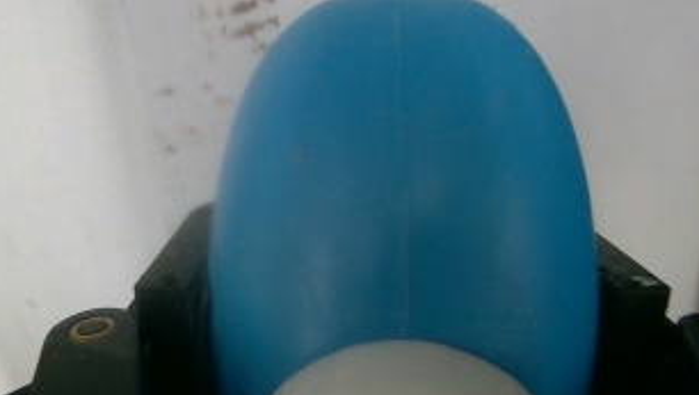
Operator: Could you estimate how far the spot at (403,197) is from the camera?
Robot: approx. 2.7 inches
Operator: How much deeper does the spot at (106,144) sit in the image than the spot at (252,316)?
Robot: approx. 8.0 inches
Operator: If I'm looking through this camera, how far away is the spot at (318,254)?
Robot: approx. 2.7 inches
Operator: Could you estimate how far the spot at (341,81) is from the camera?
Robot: approx. 2.9 inches
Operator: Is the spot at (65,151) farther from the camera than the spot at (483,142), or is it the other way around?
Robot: the spot at (65,151)
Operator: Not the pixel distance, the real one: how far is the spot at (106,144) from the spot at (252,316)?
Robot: approx. 9.5 inches
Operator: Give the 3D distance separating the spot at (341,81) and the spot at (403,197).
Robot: approx. 0.8 inches
